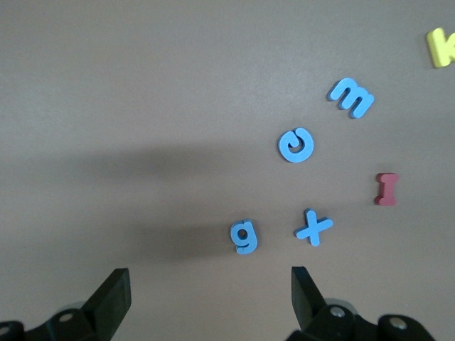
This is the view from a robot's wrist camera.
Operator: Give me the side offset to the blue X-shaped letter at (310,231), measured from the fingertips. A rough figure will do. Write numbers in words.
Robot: right four inches
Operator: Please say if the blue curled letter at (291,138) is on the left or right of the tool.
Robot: right
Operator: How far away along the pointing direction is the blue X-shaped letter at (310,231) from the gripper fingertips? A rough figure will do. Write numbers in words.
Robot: four inches
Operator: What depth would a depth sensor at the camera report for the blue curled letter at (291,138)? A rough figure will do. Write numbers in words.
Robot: ten inches
